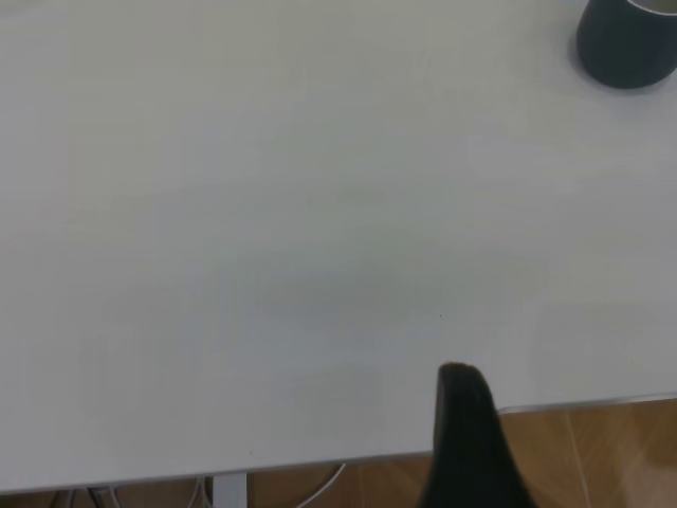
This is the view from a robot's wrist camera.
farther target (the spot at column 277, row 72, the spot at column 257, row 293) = spot at column 277, row 72
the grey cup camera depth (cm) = 52.3
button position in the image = Not in this picture
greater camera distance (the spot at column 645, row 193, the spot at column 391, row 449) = spot at column 645, row 193
